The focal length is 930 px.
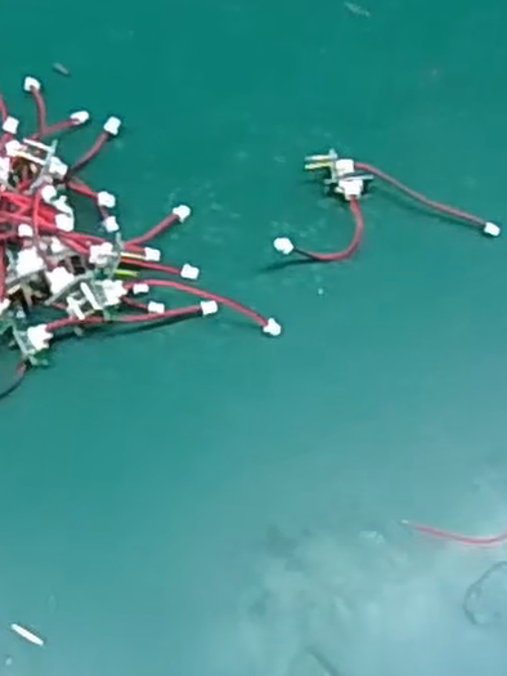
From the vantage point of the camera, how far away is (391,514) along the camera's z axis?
0.276 meters

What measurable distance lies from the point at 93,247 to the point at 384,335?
0.317 feet

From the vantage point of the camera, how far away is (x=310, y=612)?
266 mm

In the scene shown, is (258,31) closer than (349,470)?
No

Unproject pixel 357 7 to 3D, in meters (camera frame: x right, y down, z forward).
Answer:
(0.040, -0.127, 0.355)

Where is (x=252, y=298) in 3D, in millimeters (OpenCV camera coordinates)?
(0, -13, 306)

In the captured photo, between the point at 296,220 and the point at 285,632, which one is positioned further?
the point at 296,220

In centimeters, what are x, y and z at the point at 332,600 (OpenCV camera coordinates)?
(2.3, 7.6, 26.7)

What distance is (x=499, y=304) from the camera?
1.001 ft

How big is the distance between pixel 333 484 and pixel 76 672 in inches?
3.56

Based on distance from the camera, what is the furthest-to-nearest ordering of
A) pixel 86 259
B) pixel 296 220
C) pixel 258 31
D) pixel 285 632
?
pixel 258 31 > pixel 296 220 > pixel 86 259 > pixel 285 632

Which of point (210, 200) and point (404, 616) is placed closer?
point (404, 616)

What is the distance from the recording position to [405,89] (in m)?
0.340

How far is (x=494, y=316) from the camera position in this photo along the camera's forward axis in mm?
303

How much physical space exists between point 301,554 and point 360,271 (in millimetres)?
97

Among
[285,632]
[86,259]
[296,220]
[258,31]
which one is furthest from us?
[258,31]

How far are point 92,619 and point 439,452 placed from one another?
0.114 metres

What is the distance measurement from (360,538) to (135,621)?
6.9cm

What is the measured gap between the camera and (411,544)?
27.2 centimetres

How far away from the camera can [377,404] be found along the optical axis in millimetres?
290

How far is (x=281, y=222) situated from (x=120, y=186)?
0.057m

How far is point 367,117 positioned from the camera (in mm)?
337

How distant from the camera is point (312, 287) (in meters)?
0.308
